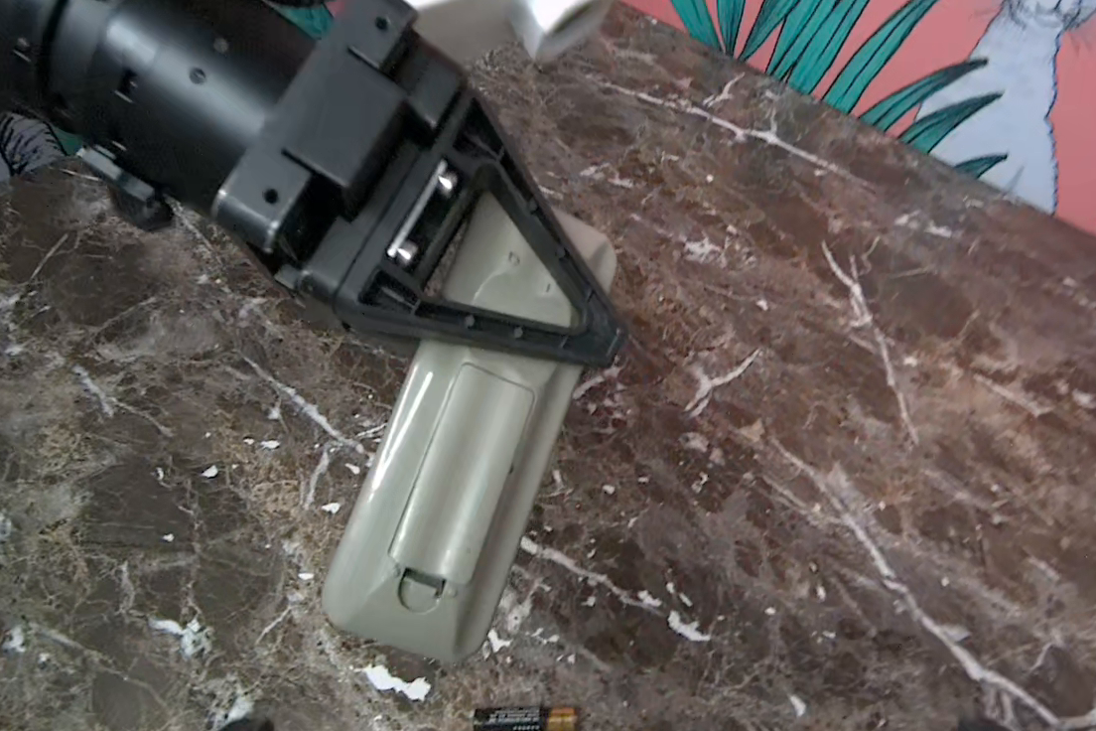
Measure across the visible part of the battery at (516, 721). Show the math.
Actual size ≈ 4.5 cm
Opposite edges: (472, 722), (578, 720)
Size in the image = √((578 - 472)² + (722 - 720)²) = 106 px
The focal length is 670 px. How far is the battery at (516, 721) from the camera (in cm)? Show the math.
Depth = focal length × actual size / size in the image = 670 × 4.5 / 106 = 28.4 cm
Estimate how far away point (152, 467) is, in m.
0.355
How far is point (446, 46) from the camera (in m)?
0.209
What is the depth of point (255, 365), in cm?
39.9
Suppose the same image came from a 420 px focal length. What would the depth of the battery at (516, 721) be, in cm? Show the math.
Depth = focal length × actual size / size in the image = 420 × 4.5 / 106 = 17.8 cm
